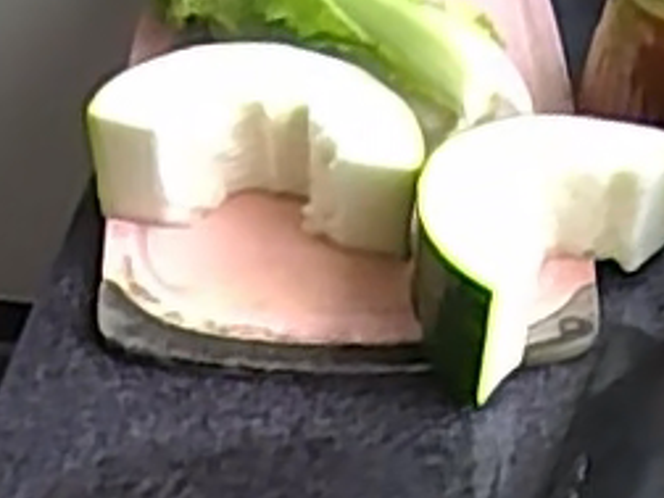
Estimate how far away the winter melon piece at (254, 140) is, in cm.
71.5
